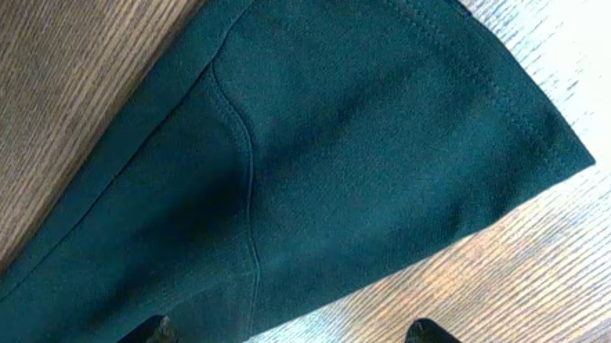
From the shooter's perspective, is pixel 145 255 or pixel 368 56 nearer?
pixel 368 56

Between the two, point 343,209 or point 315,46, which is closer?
point 315,46

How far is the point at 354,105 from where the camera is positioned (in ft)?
0.521

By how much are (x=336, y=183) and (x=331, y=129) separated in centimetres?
2.1

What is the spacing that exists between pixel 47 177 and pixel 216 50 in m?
0.097

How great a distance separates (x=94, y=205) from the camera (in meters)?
0.189

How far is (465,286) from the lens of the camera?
0.616ft

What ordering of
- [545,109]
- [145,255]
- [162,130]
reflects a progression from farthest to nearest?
1. [145,255]
2. [162,130]
3. [545,109]

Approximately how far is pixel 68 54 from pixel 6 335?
0.161 meters

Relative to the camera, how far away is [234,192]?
7.03 inches

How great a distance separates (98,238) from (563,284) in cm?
19.7

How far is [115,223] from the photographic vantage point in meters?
0.192

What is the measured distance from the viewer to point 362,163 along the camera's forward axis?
0.167 metres

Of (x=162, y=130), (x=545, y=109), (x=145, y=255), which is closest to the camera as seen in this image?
(x=545, y=109)

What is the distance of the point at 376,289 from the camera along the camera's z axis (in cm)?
19.4

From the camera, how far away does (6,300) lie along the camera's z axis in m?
0.219

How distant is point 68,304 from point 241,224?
107 mm

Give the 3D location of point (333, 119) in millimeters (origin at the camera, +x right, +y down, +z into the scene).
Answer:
(10, -19, 162)

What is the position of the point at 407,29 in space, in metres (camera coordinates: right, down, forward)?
(0.033, -0.046, 0.146)

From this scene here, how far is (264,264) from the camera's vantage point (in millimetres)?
188

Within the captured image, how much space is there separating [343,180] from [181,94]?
68mm

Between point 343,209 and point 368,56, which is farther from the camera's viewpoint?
point 343,209

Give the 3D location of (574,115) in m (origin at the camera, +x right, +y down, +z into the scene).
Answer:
(0.090, -0.019, 0.153)
